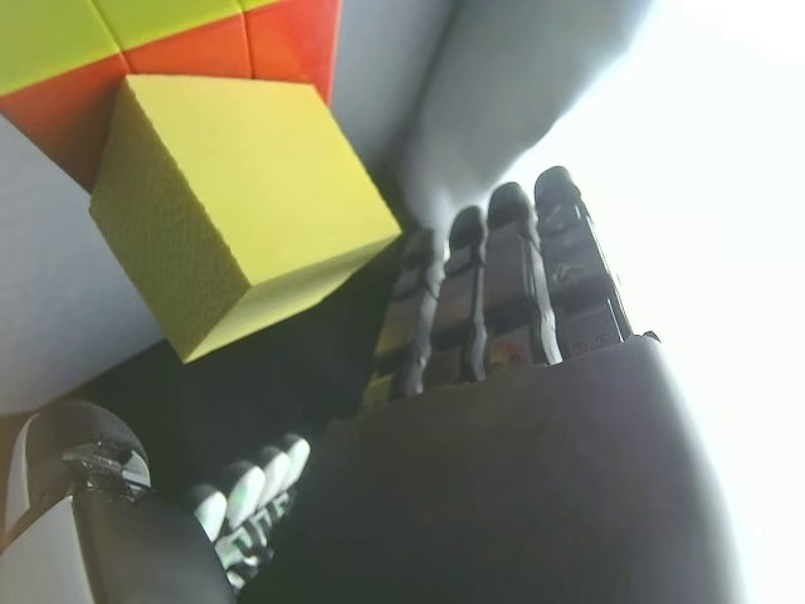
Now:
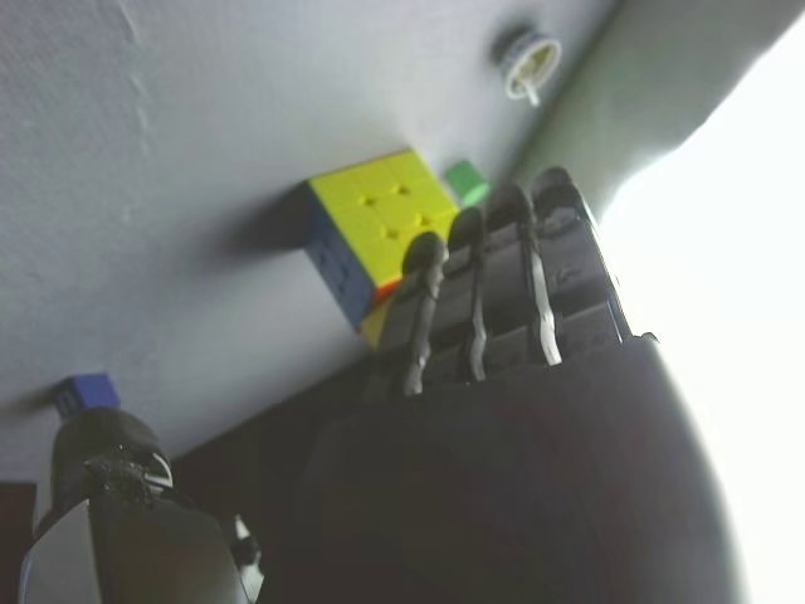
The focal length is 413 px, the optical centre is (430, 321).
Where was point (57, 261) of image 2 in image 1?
out of view
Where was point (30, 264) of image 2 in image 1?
out of view
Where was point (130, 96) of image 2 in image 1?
out of view
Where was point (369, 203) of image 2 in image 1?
out of view
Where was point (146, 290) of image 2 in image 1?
out of view
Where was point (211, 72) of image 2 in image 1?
out of view
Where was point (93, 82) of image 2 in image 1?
out of view
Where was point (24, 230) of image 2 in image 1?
out of view
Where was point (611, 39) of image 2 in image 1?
out of view
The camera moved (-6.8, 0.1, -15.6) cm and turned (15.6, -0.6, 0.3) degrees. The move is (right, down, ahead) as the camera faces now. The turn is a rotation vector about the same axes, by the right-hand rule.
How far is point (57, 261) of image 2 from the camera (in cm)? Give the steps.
In image 1: out of view, so can't triangulate
Depth ~ 22.2 cm
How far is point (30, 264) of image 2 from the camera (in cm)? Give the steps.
In image 1: out of view, so can't triangulate
Depth ~ 21.4 cm
